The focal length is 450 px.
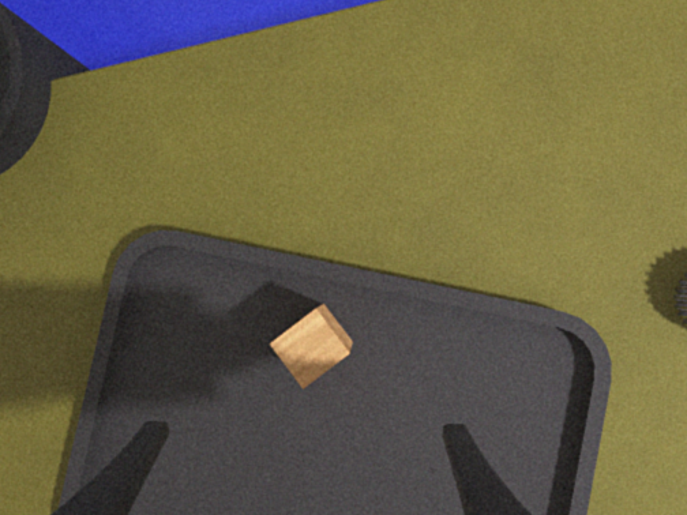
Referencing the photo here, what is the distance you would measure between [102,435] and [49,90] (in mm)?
155

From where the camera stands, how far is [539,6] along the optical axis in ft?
0.639

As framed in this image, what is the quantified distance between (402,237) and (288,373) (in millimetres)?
76

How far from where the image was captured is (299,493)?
0.616 feet

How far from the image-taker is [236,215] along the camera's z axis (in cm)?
19.8

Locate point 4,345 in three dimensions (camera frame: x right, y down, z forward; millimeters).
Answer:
(-150, 39, 201)

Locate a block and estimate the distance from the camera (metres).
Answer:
(312, 346), 0.161 metres

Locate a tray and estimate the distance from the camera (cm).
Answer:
(336, 439), 18.8 cm

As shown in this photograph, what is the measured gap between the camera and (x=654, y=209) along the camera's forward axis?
7.41 inches

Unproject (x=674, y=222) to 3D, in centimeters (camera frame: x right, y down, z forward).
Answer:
(13.8, -1.5, 18.8)

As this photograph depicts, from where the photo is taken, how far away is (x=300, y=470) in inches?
7.41

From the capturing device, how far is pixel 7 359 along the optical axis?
0.200 m

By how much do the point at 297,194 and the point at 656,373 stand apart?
0.167 m

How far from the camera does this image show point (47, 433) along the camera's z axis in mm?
198

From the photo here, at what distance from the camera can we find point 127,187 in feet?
0.660
